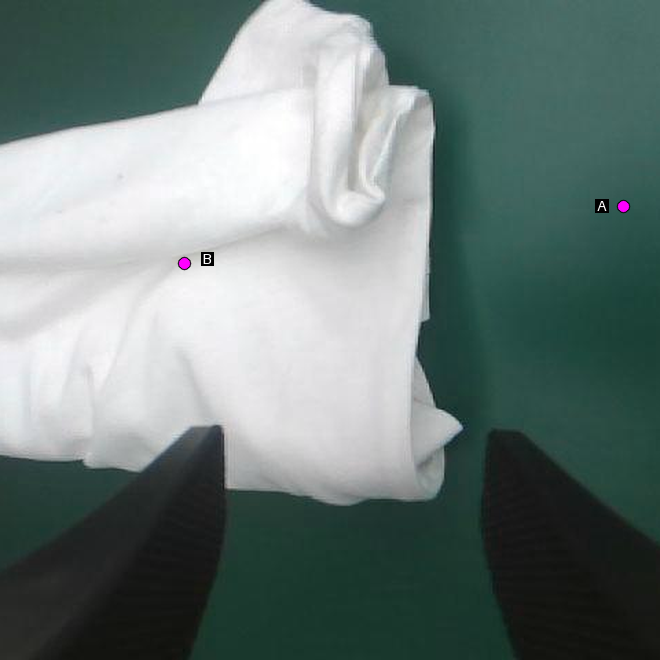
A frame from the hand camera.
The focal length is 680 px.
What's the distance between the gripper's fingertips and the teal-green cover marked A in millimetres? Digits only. 131
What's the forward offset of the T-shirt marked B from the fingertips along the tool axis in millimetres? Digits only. 124
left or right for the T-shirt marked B left
